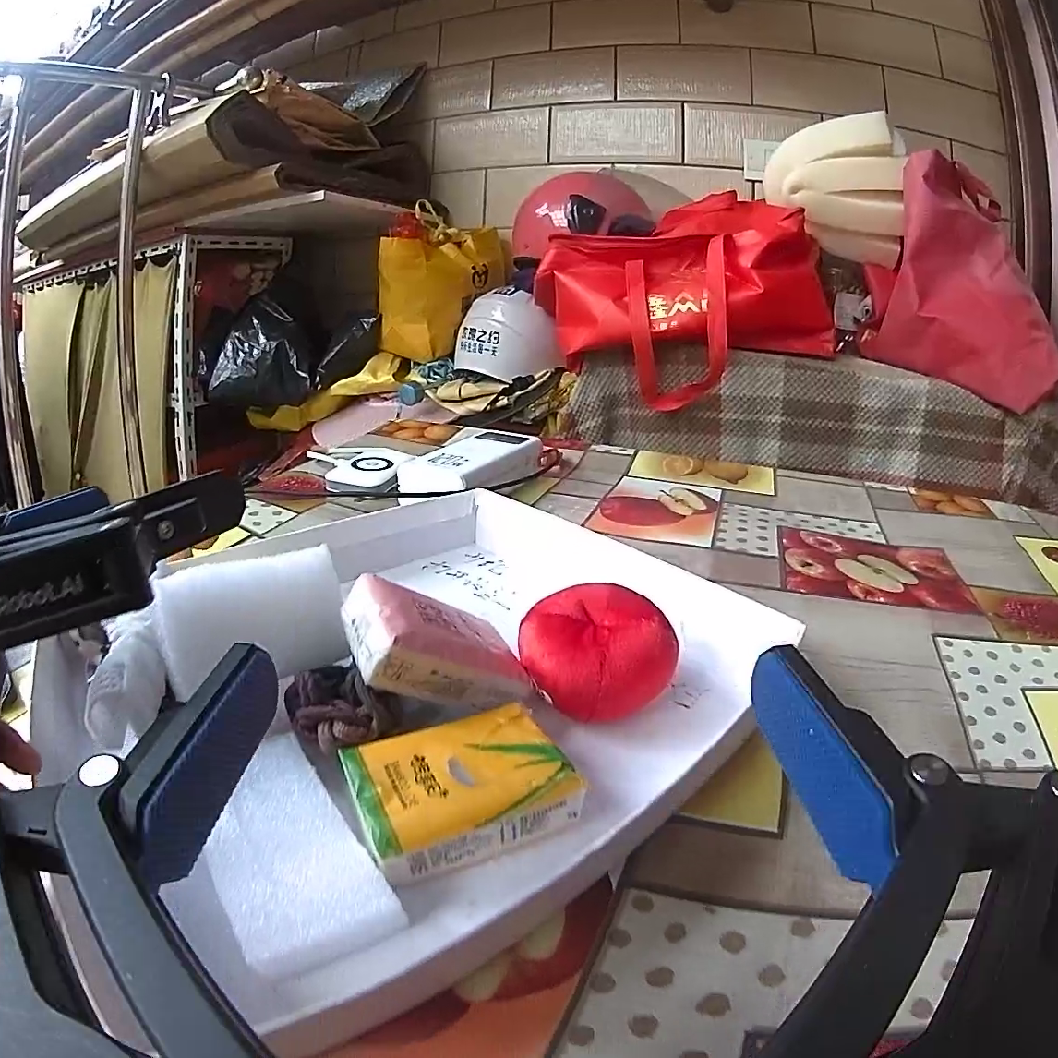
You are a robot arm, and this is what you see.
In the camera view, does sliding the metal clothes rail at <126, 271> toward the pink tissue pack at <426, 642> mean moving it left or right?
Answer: right
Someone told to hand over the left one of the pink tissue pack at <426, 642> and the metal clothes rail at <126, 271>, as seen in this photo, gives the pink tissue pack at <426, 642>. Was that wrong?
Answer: yes
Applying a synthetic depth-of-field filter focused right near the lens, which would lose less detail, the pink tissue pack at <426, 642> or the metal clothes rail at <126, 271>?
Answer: the pink tissue pack
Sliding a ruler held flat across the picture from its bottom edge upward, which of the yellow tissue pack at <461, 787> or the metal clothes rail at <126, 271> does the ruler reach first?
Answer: the yellow tissue pack
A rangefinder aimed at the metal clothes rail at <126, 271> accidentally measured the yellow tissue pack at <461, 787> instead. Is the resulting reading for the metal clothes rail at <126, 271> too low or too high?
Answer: too low
